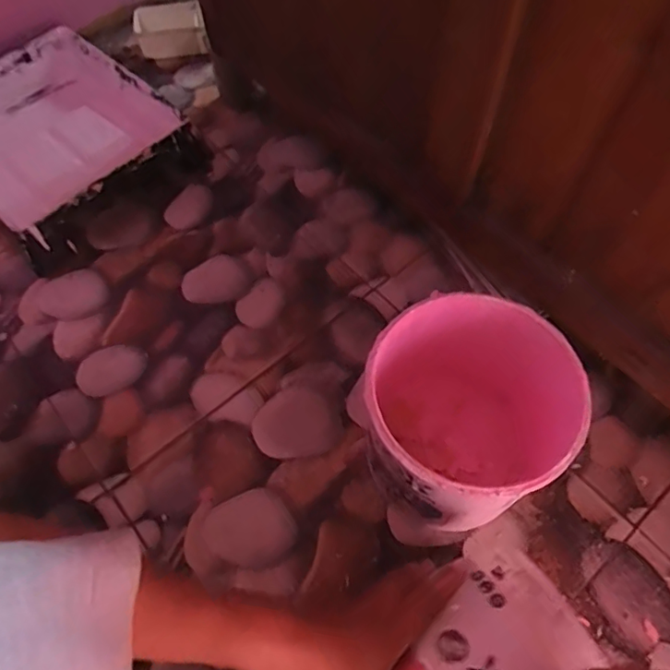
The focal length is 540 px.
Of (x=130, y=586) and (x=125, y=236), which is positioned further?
(x=125, y=236)

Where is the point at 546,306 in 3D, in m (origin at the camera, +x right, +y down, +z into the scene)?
(0.223, -0.030, 0.567)

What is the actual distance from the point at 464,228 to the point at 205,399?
1.187ft

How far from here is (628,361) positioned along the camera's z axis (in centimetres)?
52.5

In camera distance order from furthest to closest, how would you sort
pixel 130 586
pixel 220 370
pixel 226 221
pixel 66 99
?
pixel 66 99 > pixel 226 221 > pixel 220 370 > pixel 130 586

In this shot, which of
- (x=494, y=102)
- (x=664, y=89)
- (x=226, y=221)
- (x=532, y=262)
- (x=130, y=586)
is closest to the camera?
(x=130, y=586)

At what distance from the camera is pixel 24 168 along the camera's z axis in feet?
3.430

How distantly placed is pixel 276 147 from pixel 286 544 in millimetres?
586

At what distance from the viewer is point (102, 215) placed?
77.1 centimetres

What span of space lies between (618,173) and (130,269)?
0.610 m

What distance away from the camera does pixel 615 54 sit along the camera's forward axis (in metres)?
0.379

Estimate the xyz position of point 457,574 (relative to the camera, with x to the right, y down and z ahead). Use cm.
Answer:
(9.6, 18.9, 42.5)

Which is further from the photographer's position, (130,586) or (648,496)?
(648,496)

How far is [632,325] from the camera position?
504mm

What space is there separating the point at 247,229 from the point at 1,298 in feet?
1.203

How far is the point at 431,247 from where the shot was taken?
2.352 ft

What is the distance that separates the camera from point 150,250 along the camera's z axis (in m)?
0.770

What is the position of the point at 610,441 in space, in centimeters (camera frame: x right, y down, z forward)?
(30.8, 11.9, 60.2)

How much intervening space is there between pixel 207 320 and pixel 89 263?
0.715 feet

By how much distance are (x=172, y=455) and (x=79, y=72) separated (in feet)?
2.396

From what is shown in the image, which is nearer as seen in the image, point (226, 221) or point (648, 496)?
point (648, 496)

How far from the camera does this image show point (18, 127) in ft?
3.168

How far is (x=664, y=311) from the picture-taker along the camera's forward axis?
1.544 feet
